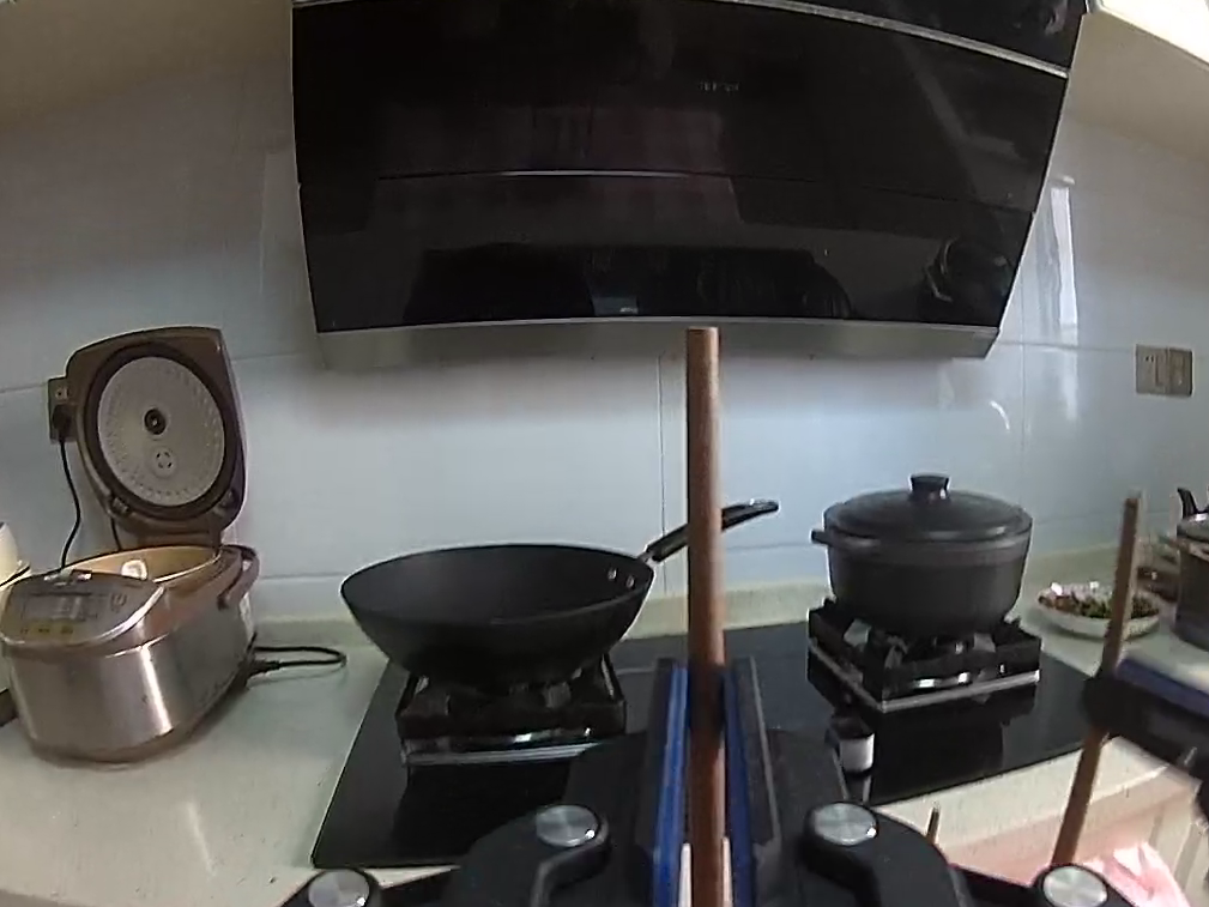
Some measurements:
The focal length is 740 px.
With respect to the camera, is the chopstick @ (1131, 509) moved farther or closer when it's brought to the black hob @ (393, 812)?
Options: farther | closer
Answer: farther
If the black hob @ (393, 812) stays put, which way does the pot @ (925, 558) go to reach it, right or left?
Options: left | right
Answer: left
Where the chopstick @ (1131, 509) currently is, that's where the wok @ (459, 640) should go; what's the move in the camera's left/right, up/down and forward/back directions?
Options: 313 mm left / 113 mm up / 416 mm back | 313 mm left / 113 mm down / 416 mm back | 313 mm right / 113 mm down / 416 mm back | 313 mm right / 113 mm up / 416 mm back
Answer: 313 mm right / 113 mm up / 416 mm back
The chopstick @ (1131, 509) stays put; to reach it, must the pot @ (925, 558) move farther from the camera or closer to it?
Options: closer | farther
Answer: closer
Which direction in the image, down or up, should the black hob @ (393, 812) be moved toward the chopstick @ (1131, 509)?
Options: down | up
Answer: up
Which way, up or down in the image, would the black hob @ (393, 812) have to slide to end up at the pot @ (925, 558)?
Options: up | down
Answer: up
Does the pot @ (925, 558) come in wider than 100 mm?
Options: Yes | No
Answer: Yes
